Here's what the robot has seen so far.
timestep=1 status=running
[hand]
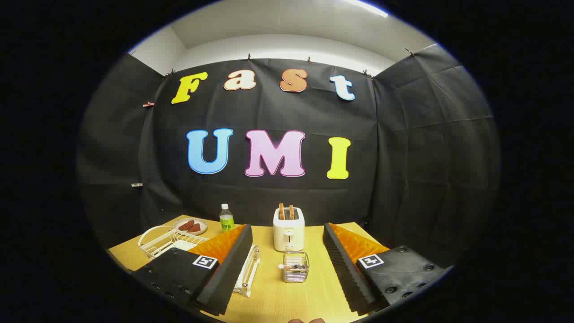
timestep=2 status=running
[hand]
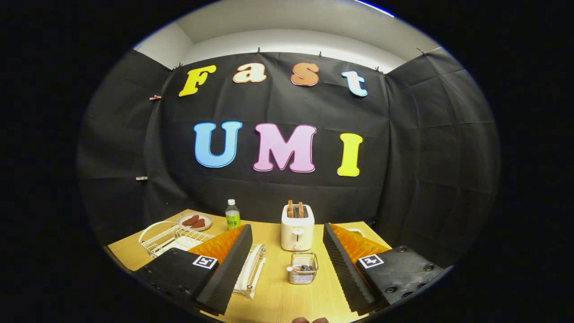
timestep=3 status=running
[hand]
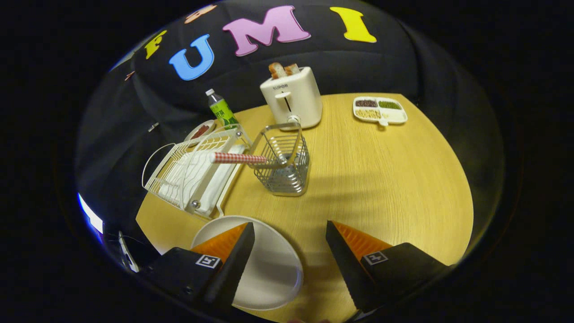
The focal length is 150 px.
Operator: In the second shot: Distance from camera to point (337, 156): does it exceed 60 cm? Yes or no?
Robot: Yes.
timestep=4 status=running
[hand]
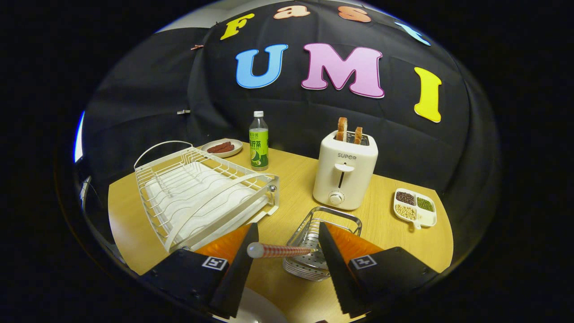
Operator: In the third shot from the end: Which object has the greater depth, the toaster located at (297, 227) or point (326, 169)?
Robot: point (326, 169)
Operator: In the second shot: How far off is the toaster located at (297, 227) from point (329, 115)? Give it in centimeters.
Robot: 71.3
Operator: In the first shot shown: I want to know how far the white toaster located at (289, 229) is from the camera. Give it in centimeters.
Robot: 47.6
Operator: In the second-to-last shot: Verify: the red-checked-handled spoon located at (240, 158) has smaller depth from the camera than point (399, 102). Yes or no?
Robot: Yes.
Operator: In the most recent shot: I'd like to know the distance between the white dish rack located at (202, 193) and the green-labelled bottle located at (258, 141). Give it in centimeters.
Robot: 22.9
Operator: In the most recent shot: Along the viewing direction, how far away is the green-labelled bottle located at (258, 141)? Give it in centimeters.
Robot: 41.3
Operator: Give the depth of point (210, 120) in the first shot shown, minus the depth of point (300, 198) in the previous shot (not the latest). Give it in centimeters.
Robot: 51.8
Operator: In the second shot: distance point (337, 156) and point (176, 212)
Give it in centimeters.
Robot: 116.6
